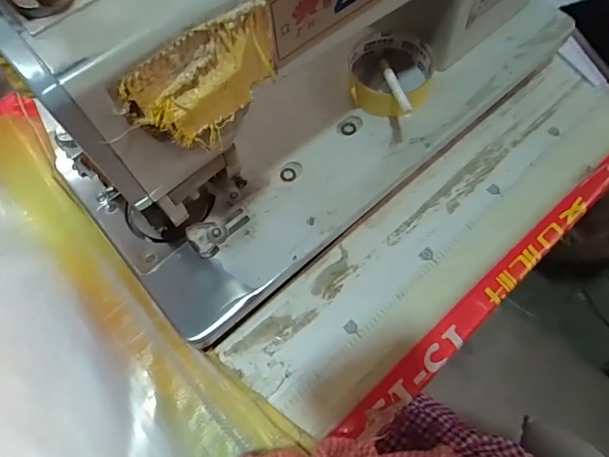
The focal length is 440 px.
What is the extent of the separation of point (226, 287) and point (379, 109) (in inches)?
8.59

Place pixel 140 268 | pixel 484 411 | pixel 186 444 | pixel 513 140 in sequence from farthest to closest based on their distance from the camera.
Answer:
pixel 484 411 > pixel 513 140 > pixel 140 268 > pixel 186 444

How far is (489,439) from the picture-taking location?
0.49 metres

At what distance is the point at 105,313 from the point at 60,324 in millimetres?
39

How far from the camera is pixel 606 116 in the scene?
46.5 cm

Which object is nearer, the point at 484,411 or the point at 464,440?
the point at 464,440

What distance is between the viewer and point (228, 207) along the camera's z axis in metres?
0.39

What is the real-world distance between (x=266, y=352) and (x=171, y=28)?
0.27 metres

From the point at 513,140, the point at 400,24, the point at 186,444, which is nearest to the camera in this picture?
the point at 186,444

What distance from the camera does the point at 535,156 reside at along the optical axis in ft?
1.50

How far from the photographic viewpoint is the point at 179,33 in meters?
0.21

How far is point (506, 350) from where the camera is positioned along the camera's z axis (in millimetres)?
1163

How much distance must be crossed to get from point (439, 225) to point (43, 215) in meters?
0.38

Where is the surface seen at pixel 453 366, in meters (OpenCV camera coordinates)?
(0.385, 0.357, 1.129)

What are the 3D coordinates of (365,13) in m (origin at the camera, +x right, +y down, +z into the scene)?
(0.041, -0.144, 0.293)

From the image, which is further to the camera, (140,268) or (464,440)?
(464,440)

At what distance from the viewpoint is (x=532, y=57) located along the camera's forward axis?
439 millimetres

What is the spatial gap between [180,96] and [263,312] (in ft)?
0.74

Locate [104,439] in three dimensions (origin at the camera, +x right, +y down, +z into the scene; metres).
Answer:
(-0.151, 0.160, 0.332)

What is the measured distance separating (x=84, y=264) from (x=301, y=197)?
0.657 ft

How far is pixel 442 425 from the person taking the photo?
0.49 metres

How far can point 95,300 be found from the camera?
0.37 metres

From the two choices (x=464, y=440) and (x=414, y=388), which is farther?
(x=464, y=440)
